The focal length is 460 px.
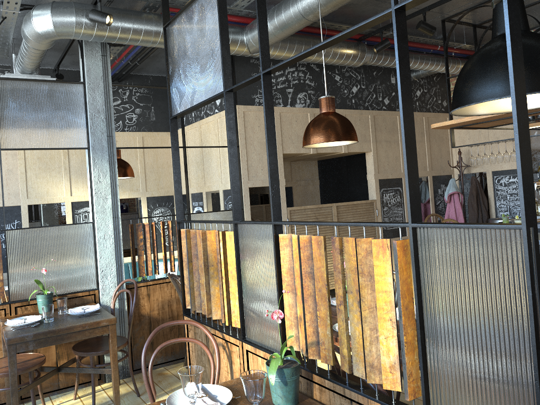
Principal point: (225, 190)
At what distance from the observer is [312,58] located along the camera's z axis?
4755mm

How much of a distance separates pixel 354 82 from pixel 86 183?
3597 millimetres

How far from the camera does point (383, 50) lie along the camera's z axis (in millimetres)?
4794

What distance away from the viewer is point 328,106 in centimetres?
305

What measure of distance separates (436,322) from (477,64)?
3.90 ft

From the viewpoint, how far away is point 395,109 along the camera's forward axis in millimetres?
6130

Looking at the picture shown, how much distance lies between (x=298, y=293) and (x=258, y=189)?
309cm

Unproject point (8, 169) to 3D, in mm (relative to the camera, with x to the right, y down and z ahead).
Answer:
(-2547, -245, 5436)

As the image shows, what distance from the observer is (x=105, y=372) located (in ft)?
11.4

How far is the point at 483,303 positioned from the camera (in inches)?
48.7

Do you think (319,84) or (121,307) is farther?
(319,84)

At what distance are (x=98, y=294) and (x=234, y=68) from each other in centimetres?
267

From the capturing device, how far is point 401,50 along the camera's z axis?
142cm

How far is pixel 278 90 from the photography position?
5.22m

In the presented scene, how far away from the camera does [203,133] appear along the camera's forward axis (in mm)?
5653

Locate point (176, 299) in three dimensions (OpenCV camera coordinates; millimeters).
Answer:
(-471, 1058, 4498)

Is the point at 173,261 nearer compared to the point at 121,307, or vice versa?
the point at 121,307

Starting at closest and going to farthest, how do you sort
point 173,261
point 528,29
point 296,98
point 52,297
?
point 528,29 < point 52,297 < point 173,261 < point 296,98

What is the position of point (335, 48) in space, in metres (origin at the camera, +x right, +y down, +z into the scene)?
(1.13, -1.47, 4.81)

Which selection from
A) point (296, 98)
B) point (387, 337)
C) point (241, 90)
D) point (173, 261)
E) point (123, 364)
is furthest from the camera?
point (296, 98)

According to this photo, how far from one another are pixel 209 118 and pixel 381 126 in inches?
88.3

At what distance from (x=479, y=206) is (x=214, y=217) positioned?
3.71 metres

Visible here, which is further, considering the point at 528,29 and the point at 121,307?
the point at 121,307
